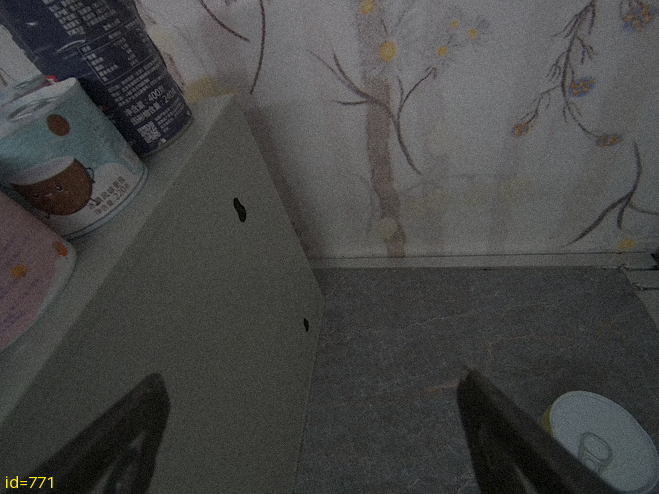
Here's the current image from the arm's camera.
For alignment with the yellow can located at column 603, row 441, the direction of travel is right.
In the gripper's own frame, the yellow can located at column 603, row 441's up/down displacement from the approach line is 20.3cm down.
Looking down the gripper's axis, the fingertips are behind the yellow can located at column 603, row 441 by 9.2cm.
